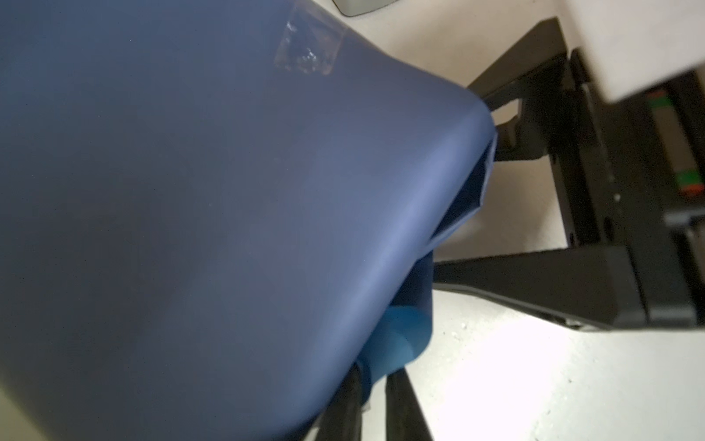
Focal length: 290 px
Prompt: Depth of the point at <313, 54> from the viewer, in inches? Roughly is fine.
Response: Somewhere near 4in.

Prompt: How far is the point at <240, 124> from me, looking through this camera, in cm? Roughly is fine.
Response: About 9cm from the camera.

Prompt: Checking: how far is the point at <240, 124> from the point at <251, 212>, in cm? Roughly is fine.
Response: Straight line: 3cm.

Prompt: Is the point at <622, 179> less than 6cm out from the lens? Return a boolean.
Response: False

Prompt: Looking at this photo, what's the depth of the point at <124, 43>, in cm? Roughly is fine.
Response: Around 10cm.

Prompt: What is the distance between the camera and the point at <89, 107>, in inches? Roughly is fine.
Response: Maybe 4in.

